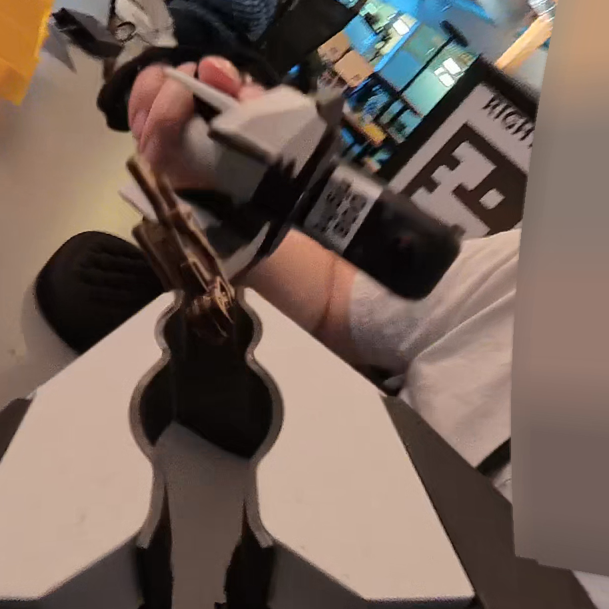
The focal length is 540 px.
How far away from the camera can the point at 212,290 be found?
0.14 m

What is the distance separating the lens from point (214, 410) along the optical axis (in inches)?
12.02

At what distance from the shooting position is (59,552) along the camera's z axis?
0.205 feet

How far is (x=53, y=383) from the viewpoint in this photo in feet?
0.30

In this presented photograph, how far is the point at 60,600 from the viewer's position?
58 mm

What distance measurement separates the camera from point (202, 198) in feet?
0.81

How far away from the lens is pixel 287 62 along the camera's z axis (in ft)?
6.98

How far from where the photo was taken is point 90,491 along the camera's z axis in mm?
72
